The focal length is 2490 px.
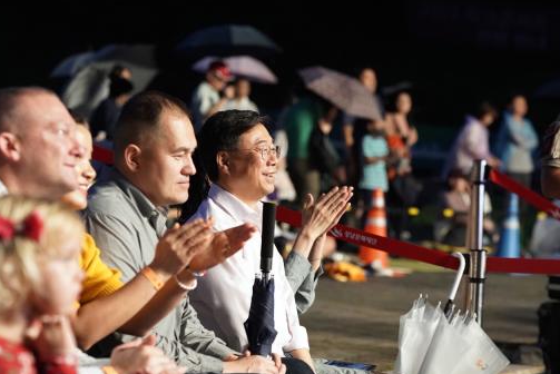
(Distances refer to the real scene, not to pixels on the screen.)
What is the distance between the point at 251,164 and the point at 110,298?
8.32 ft

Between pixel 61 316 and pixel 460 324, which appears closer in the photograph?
pixel 61 316

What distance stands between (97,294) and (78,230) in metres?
1.59

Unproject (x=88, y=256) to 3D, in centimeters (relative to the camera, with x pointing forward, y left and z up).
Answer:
(699, 54, -19)

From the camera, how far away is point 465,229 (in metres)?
25.4

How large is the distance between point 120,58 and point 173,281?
21.4 metres

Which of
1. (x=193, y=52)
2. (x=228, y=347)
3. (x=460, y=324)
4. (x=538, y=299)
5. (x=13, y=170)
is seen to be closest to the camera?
(x=13, y=170)

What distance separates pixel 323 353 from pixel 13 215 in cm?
694

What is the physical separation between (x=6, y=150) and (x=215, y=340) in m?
1.87

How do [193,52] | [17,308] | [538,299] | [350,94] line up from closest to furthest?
[17,308], [538,299], [350,94], [193,52]

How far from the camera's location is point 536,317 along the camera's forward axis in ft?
54.2

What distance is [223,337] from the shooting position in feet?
28.3

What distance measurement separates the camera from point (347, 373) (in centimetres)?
907

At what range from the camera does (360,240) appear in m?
11.2

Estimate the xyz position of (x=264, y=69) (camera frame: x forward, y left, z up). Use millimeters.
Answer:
(29736, 186, 1400)

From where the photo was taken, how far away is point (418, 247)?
36.6 ft

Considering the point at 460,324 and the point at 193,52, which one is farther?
the point at 193,52

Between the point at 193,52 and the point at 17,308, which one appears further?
the point at 193,52

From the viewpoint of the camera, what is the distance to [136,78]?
28.6 meters

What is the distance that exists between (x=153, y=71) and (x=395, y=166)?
436cm

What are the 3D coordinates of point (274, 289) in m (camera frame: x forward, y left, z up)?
(8.33, 0.02, -0.34)

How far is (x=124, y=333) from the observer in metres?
7.05

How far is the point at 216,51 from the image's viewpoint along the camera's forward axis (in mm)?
29188
